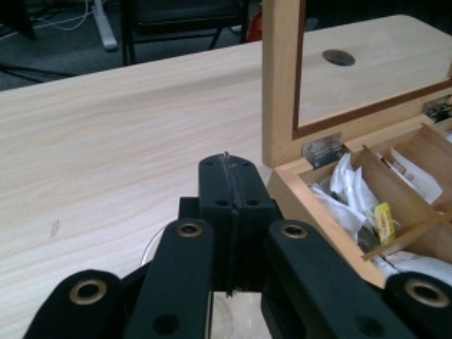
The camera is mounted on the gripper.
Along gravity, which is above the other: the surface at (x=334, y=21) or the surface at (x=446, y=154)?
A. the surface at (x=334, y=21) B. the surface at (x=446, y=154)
A.
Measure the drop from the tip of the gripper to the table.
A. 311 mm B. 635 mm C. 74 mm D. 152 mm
D.
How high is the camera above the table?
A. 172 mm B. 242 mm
B.
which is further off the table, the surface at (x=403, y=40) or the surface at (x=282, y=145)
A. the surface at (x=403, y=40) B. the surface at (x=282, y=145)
A.
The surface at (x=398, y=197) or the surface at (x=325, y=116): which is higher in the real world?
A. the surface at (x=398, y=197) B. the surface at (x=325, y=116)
B.
